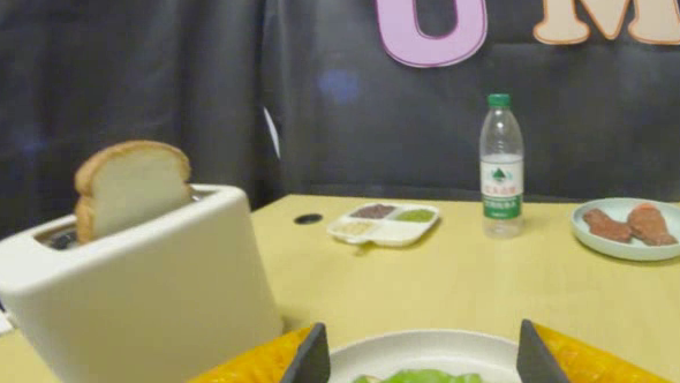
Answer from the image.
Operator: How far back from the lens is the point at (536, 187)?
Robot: approx. 756 millimetres
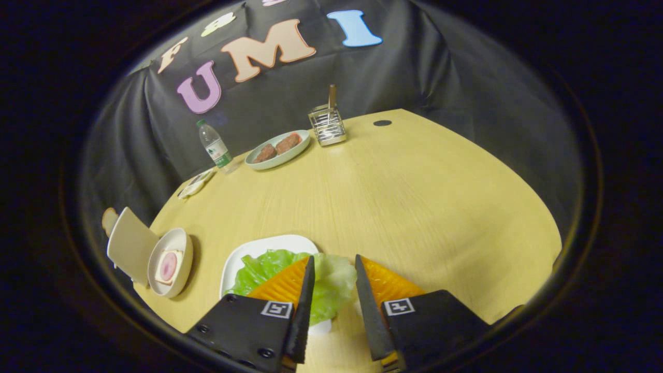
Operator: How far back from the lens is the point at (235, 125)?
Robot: approx. 653 millimetres
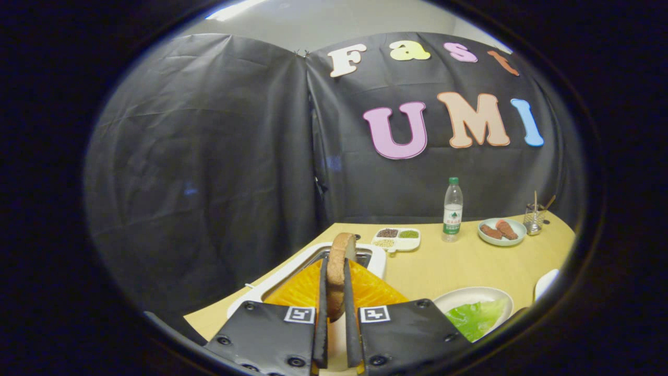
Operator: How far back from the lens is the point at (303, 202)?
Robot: approx. 827 millimetres
